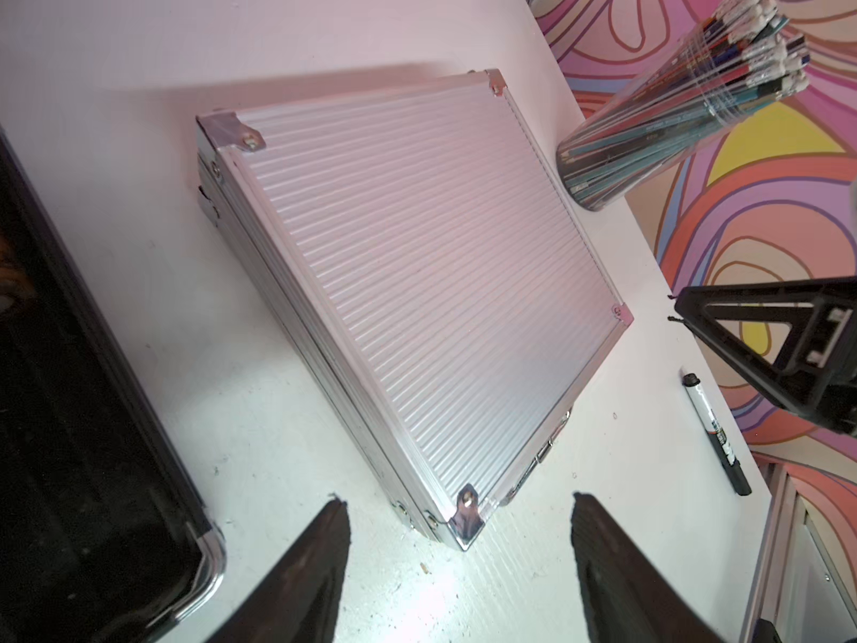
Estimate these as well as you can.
(1) After going 6 cm forward, am I still short of the smaller silver case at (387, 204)? Yes or no?
Solution: yes
(2) gripper has to go left to reach the smaller silver case? Yes or no?
Solution: yes
(3) What's the image-vertical offset of the smaller silver case from the gripper's line in the wrist camera? I need it in centimetres.
Solution: up by 5.3 cm
